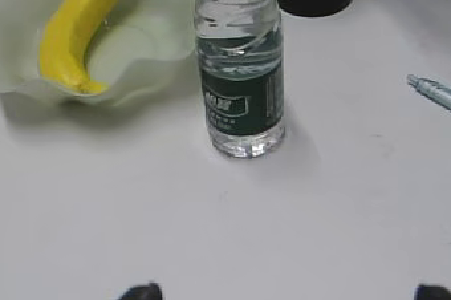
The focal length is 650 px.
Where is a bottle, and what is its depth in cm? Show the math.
Location: (236, 13)
Endpoints: (197, 36), (281, 33)
Apparent size = sqrt((281 - 197)**2 + (36 - 33)**2) = 84 px
Real size ~ 5.4 cm
Distance = focal length * real size / apparent size = 650 * 5.4 / 84 = 41.8 cm
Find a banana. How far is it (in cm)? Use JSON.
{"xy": [72, 27], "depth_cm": 54.2}
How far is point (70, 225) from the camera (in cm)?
44.7
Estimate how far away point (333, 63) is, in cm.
55.6
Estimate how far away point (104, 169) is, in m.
0.48
